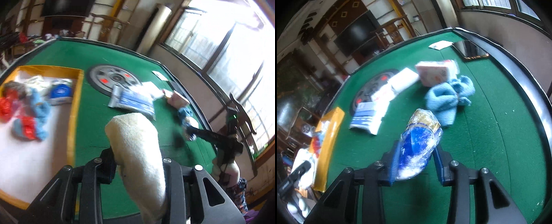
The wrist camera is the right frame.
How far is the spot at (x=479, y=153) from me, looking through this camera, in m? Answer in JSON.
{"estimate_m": 0.115}
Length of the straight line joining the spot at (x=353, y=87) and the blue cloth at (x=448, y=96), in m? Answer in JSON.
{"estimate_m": 0.520}
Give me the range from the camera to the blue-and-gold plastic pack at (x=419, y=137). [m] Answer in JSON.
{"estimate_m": 0.097}
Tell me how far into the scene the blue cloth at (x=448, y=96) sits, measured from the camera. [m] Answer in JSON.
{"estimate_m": 0.143}
